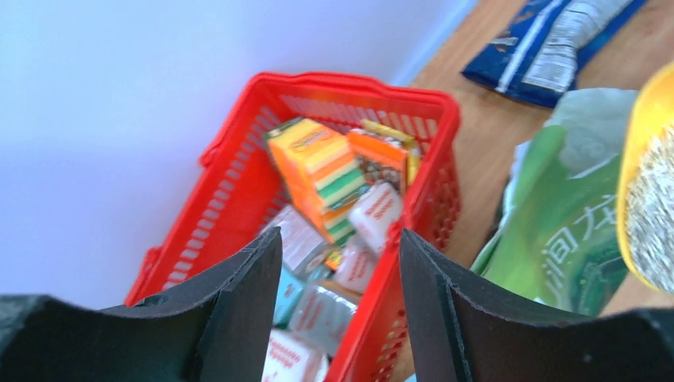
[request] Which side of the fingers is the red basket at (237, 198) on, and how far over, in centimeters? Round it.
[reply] Best guess: 16 centimeters left.
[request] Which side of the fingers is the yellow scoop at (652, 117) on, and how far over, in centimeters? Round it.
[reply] Best guess: 16 centimeters right.
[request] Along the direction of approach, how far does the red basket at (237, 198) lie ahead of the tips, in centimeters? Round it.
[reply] 24 centimeters along the approach axis.
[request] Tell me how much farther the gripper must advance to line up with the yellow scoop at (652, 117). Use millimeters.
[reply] 65 millimeters.
